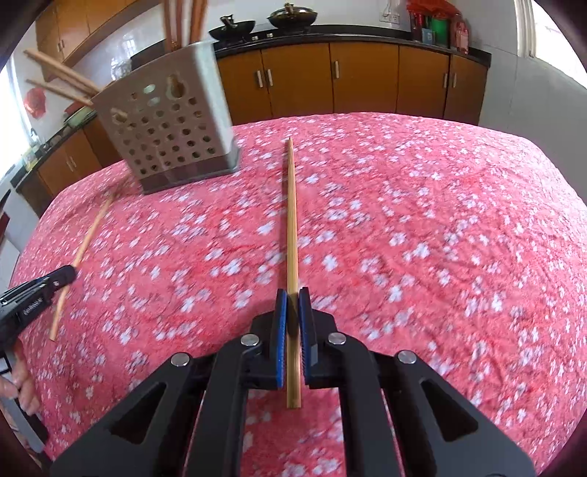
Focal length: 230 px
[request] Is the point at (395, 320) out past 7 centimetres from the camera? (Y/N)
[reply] Y
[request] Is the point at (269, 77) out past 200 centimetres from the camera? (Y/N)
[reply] N
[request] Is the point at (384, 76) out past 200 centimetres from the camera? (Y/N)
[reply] N
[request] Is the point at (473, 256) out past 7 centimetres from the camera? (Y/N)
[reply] Y
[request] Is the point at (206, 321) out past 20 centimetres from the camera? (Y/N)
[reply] N
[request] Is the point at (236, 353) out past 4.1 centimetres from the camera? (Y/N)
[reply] Y
